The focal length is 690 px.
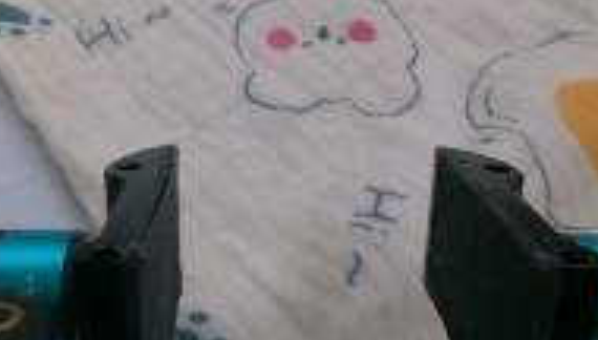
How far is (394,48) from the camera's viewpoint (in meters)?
0.198

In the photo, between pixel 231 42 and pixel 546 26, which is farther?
pixel 546 26

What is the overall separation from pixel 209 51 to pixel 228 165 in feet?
0.129

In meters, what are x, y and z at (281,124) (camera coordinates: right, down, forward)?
(-0.005, -0.011, 0.171)

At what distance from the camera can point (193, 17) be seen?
191 mm

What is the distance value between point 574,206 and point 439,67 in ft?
0.172

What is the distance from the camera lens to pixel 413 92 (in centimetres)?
18.7

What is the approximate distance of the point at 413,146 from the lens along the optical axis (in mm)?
174

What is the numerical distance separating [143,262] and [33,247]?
0.57 inches

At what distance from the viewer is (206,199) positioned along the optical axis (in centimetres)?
15.2

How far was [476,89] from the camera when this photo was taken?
0.632ft

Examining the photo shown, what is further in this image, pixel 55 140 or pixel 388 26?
pixel 388 26

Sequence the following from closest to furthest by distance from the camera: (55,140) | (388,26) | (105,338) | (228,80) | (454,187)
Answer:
(105,338), (454,187), (55,140), (228,80), (388,26)

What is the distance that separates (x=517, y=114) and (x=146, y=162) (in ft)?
0.406

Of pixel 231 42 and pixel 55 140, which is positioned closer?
pixel 55 140

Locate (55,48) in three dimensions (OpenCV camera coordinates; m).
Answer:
(-0.064, -0.032, 0.173)

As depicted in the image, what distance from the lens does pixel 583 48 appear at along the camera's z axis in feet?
0.699

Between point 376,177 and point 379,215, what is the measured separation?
1.1 cm

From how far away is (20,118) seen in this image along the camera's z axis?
0.157 metres

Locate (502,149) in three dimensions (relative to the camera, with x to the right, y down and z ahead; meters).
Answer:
(0.051, -0.005, 0.179)

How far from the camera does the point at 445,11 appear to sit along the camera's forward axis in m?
0.213

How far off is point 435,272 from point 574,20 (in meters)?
0.146

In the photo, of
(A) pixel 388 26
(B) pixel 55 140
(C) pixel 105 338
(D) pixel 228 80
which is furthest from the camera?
(A) pixel 388 26
